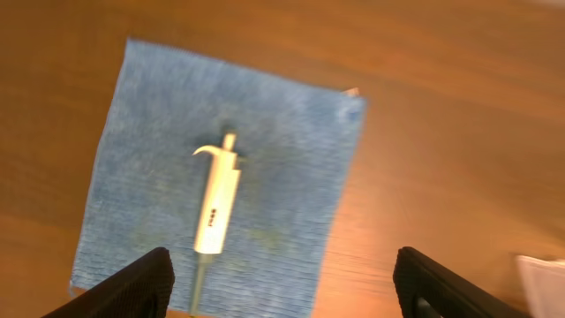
### What direction, left or right, puts the gripper in line with the blue cloth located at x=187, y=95?
left

### What is the projected distance from the fingertips to the blue cloth along the approach direction?
about 261 millimetres

